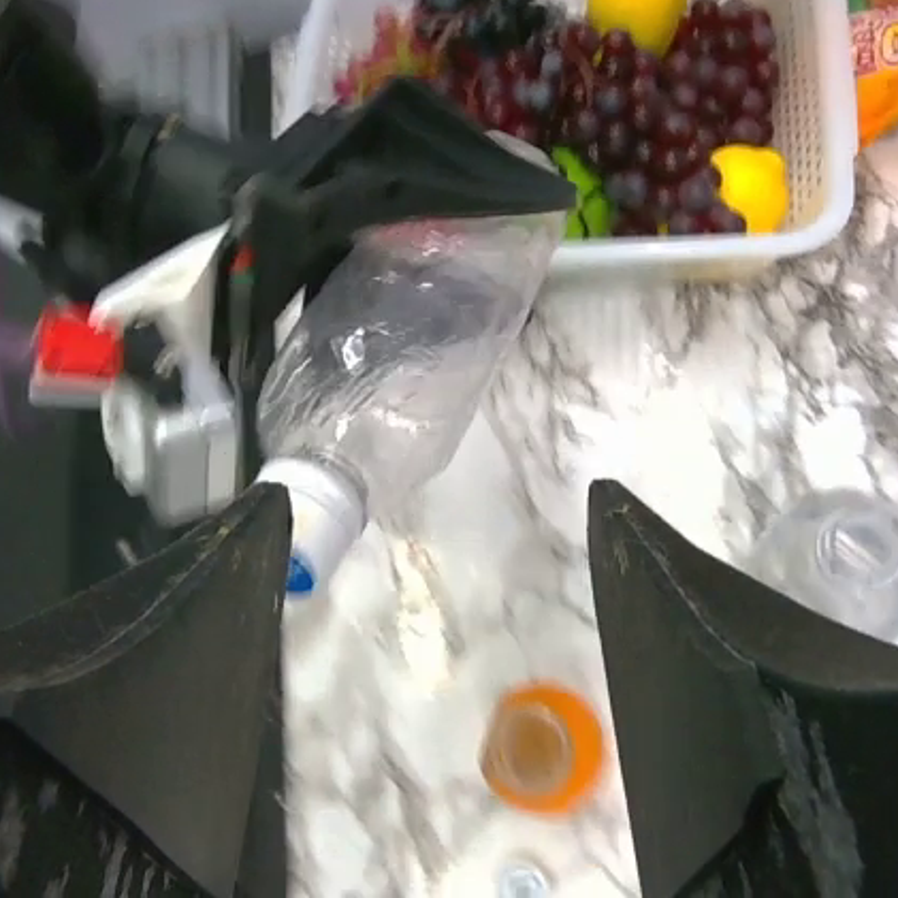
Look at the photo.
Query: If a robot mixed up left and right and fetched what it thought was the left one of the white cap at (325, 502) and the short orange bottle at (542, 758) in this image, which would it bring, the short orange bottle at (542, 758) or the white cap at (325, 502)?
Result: the short orange bottle
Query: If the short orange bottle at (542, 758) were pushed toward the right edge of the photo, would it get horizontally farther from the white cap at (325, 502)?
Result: yes
